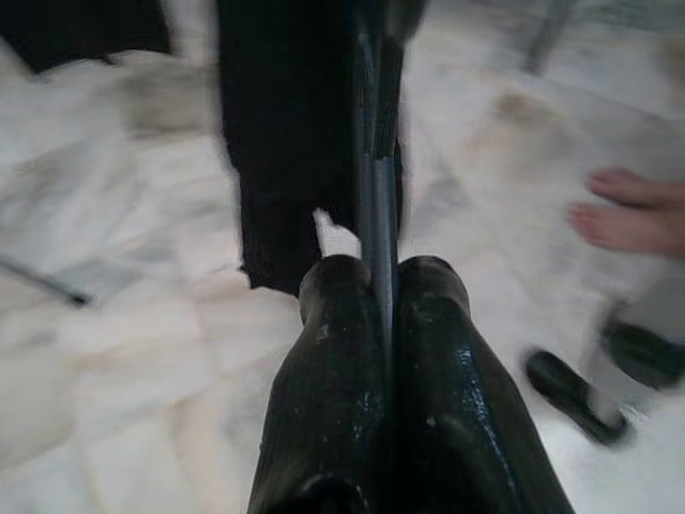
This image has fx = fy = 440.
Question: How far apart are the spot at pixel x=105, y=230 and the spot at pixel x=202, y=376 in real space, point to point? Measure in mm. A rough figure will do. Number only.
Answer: 388

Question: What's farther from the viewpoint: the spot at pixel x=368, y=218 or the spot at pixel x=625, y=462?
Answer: spot at pixel x=625, y=462

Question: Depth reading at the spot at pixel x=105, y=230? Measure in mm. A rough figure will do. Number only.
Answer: 926

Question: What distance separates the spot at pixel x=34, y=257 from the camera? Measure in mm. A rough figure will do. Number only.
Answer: 911

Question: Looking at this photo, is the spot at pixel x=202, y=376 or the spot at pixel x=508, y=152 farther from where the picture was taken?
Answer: spot at pixel x=508, y=152

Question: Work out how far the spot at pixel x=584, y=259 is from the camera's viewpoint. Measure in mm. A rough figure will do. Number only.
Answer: 875

